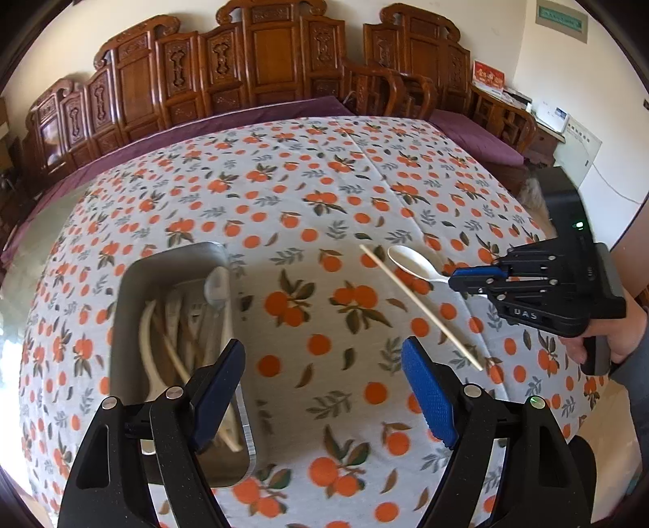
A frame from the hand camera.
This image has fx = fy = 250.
**Question:** How far does the camera sit from the grey metal utensil box at (130, 284)? Measure in meters. Roughly is fine. Return JSON.
**Answer:** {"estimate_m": 0.20}

**Question:** How far does the camera sit from point (330, 79)? Measure in meters. Roughly is fine. Return JSON.
**Answer:** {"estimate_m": 0.94}

**Question:** How far does the camera sit from the tablecloth at (316, 190)? Measure in meters. Roughly is fine. Return JSON.
**Answer:** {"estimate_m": 0.35}

**Question:** How far does the camera sit from point (191, 255)? Measure in meters. Roughly is fine. Return JSON.
**Answer:** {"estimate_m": 0.22}

